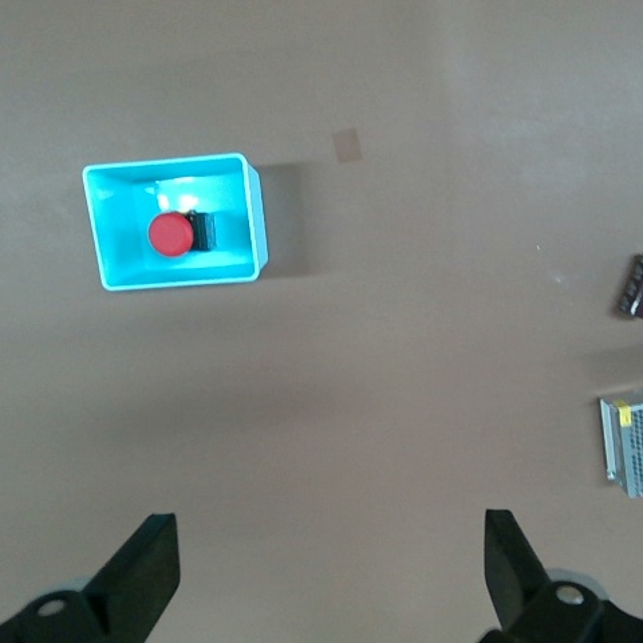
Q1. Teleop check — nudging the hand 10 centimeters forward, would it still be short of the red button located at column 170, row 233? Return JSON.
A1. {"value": true}

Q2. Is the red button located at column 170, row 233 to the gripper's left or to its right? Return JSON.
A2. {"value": "left"}

